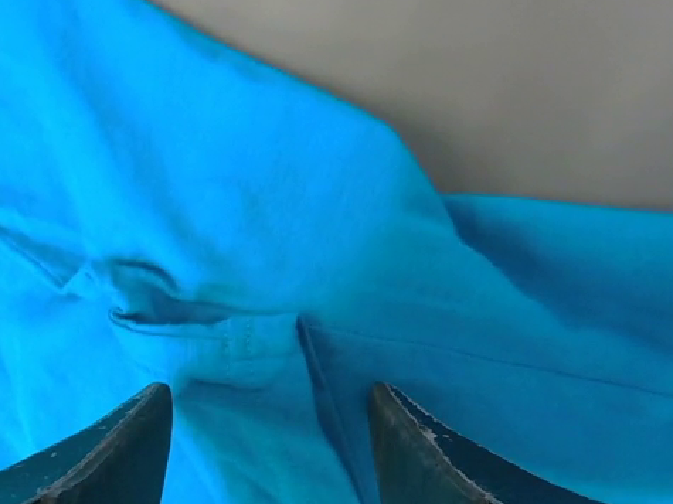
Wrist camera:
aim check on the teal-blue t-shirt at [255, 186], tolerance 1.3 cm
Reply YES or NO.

NO

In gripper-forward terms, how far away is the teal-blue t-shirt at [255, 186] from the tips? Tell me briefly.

Still 6 cm.

